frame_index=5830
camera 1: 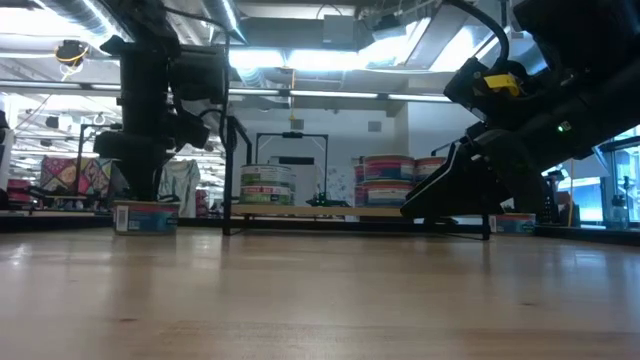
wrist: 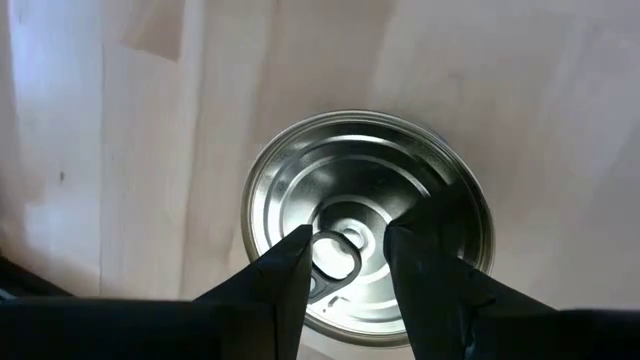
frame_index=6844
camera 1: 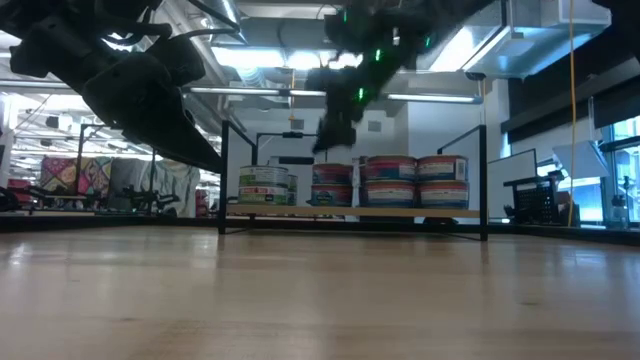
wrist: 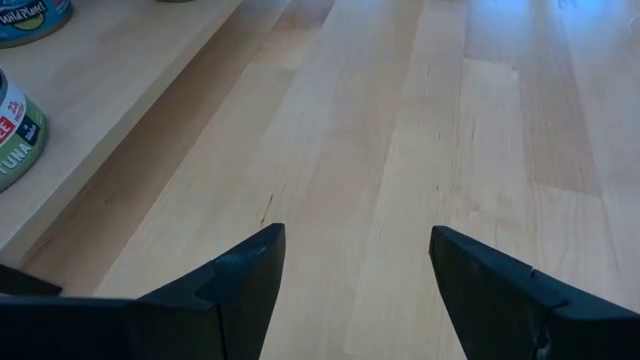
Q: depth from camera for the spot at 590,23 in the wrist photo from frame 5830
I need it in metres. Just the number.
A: 0.099
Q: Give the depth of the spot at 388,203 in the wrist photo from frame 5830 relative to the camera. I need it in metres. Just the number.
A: 0.113
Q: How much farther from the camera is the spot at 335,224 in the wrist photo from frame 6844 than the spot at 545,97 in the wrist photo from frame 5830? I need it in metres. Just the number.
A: 0.084
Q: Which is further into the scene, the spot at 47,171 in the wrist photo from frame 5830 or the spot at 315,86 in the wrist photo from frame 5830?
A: spot at 47,171 in the wrist photo from frame 5830
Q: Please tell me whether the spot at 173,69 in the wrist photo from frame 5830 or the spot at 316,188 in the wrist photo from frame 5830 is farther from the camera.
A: spot at 173,69 in the wrist photo from frame 5830
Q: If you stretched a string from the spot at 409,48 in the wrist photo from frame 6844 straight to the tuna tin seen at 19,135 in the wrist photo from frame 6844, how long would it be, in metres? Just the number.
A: 0.279
